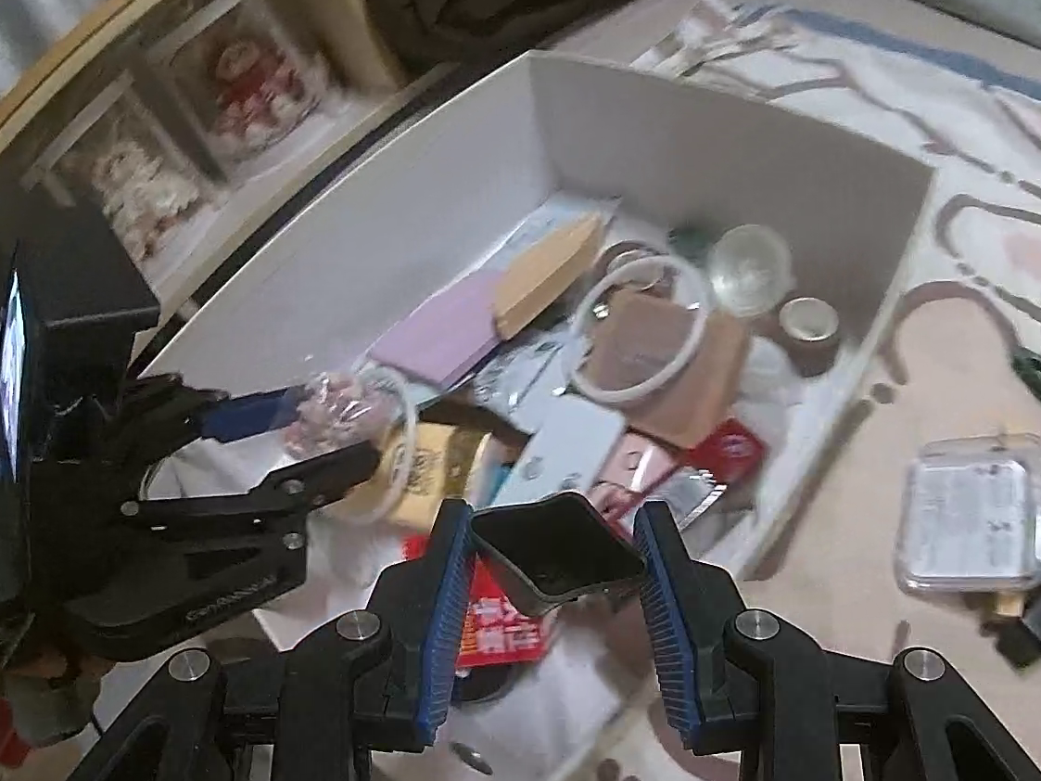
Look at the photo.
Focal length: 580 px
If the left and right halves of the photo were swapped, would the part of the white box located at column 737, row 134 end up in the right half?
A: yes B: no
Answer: B
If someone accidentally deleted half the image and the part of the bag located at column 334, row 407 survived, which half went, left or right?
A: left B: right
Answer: B
